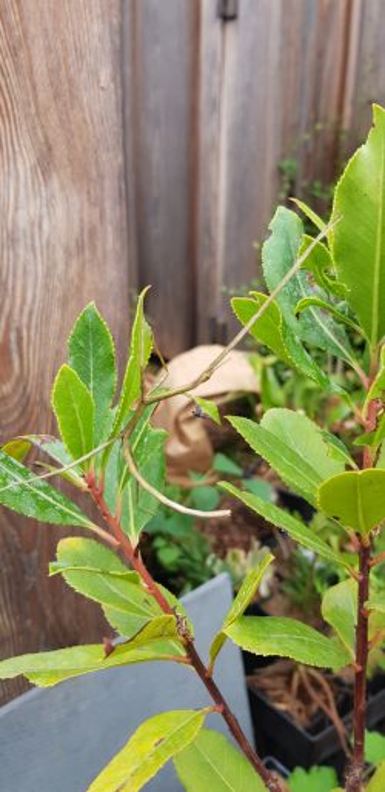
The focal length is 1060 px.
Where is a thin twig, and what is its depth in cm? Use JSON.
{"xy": [244, 328], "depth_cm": 38.2}
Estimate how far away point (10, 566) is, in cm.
68.0
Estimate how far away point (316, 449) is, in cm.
49.5
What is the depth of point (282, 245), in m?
0.445
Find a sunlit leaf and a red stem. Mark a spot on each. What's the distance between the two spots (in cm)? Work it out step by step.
Sunlit leaf: pixel (94, 361), depth ~ 45.6 cm
Red stem: pixel (362, 637), depth ~ 47.1 cm
Difference across the image ~ 16.9 cm
Depth difference = 47.1 - 45.6 = 1.5 cm
Straight-line distance = sqrt(difference across the image**2 + depth difference**2) = sqrt(16.9**2 + 1.5**2) = 17.0 cm
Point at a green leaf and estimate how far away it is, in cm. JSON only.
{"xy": [299, 287], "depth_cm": 44.8}
